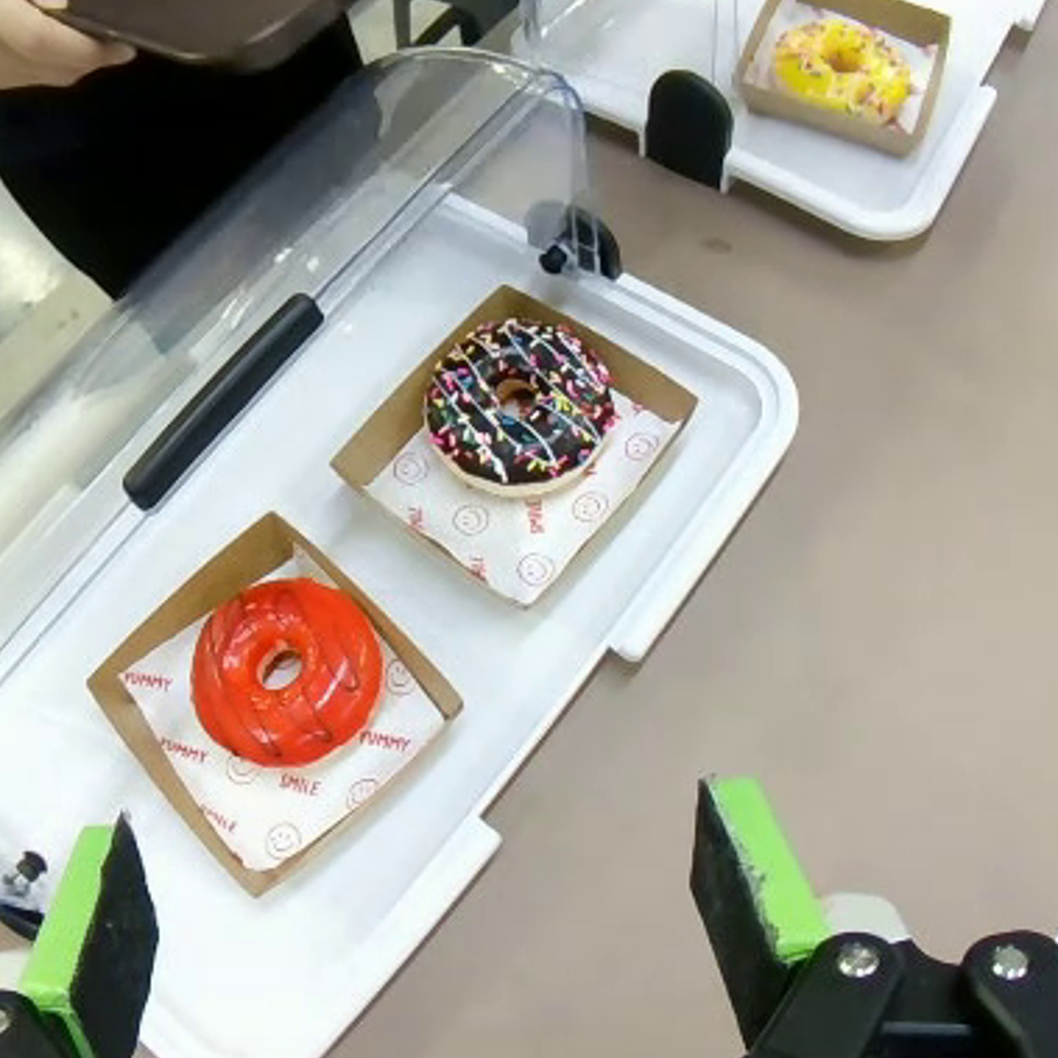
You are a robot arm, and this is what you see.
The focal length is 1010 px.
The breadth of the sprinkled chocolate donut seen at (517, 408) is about 0.092 m.
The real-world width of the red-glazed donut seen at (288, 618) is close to 0.089 m.
